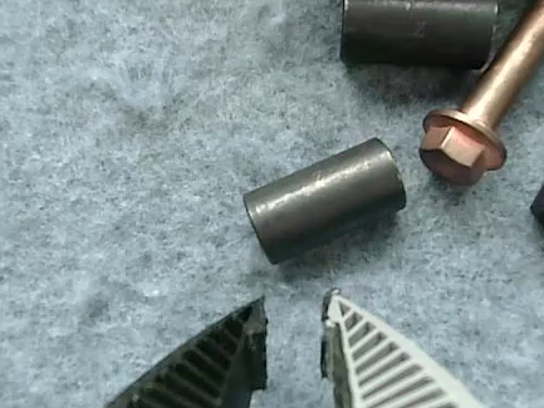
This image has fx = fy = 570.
Camera-to-hex-head bolt seen at [523, 55] range? roughly 13 centimeters
Which one is closer to the lens, pixel [211, 401] or pixel [182, 330], in this image? pixel [211, 401]
Depth reading at pixel [160, 168]? roughly 14 centimeters
If I'm looking through this camera, how far away is pixel [146, 339]? roughly 14 centimeters
